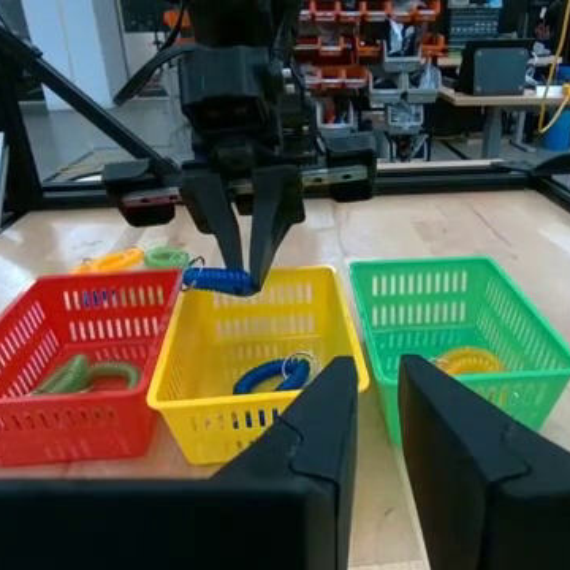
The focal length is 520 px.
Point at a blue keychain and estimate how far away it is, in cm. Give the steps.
Position in the image: (217, 281)
Opposite edges: (182, 272), (250, 279)
Apparent size = √((250 - 182)² + (279 - 272)²) = 68 px
Physical size ≈ 4.3 cm
Distance from the camera = focal length · physical size / apparent size = 520 · 4.3 / 68 = 32.9 cm
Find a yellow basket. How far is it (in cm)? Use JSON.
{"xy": [195, 420], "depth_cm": 25.4}
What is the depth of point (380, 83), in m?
2.109
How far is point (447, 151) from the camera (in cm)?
283.0
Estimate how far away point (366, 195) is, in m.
0.369
